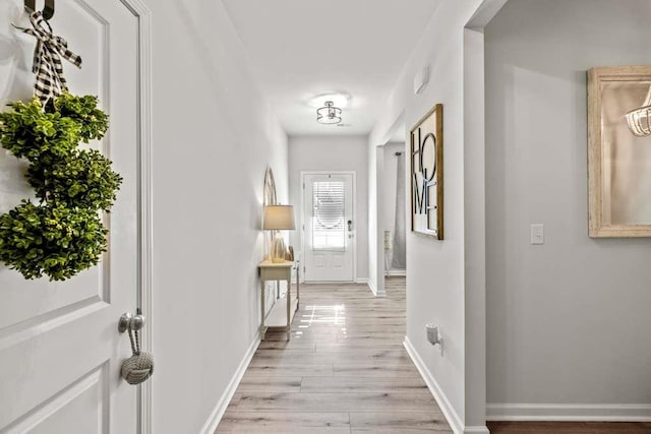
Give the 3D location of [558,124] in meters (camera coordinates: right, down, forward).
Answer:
(1.37, -0.55, 2.20)

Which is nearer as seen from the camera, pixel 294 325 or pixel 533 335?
pixel 533 335

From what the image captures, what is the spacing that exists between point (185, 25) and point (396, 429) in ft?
8.00

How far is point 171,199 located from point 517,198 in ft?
6.21

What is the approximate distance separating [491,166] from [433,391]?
1.54m

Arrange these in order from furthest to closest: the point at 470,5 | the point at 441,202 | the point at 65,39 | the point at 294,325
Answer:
1. the point at 294,325
2. the point at 441,202
3. the point at 470,5
4. the point at 65,39

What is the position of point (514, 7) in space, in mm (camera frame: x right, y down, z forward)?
(1115, -1239, 2203)

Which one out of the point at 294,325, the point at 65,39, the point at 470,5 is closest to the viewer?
the point at 65,39

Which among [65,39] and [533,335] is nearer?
[65,39]

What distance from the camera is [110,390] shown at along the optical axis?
44.5 inches

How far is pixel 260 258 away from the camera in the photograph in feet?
12.6

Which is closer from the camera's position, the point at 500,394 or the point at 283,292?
the point at 500,394

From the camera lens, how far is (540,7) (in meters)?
2.21

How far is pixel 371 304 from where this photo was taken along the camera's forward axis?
16.6 feet

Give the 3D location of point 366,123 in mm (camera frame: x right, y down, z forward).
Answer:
(623, -1415, 5637)

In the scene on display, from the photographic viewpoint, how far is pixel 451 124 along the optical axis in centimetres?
223

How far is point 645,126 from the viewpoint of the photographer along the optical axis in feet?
6.81

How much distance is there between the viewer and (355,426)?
86.1 inches

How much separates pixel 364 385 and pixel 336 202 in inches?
166

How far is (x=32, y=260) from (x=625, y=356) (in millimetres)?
2848

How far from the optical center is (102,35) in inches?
44.0

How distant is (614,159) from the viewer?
2168 millimetres

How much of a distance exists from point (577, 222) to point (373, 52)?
2034mm
